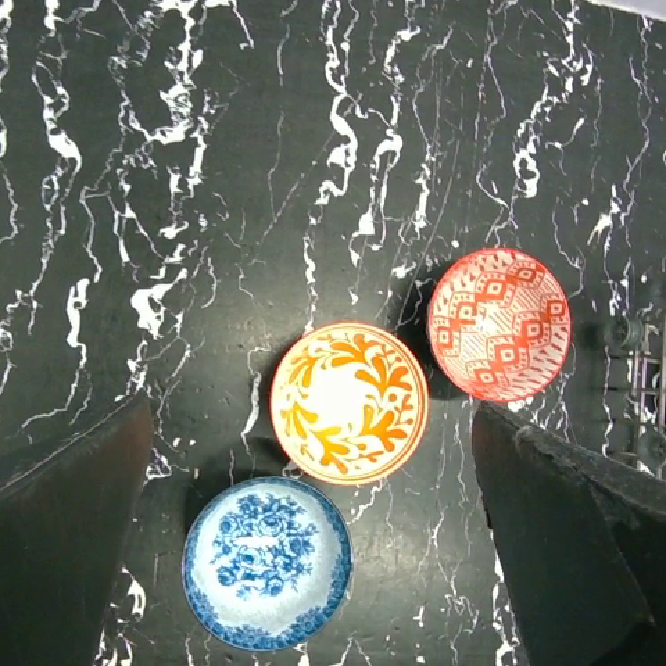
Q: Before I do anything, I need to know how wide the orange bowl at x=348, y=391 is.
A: Approximately 0.113 metres
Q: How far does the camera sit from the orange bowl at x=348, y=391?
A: Approximately 0.429 metres
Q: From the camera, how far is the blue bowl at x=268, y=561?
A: Approximately 0.413 metres
